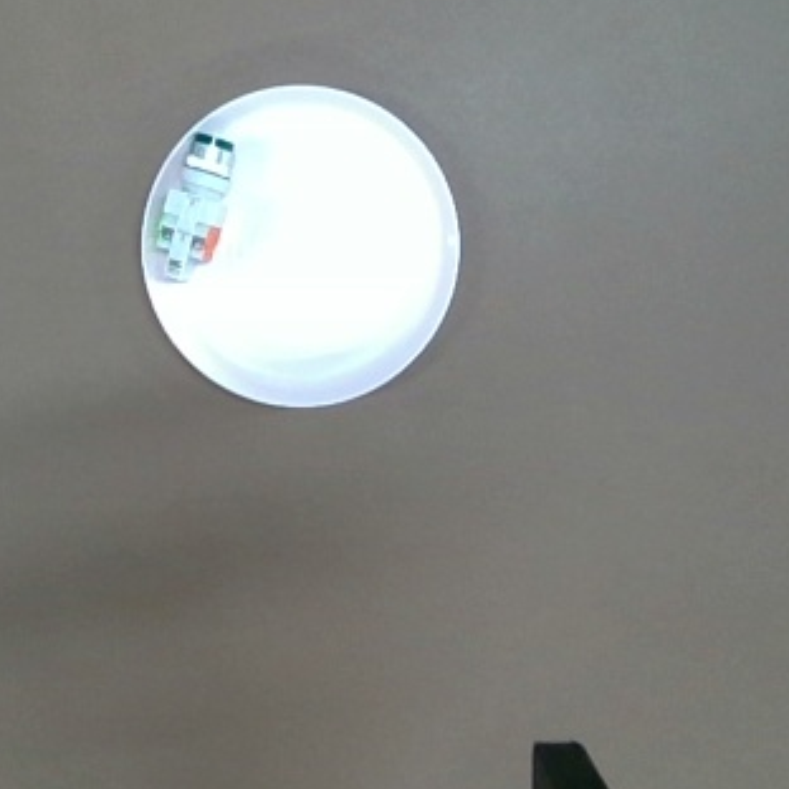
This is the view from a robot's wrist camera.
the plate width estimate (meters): 0.183
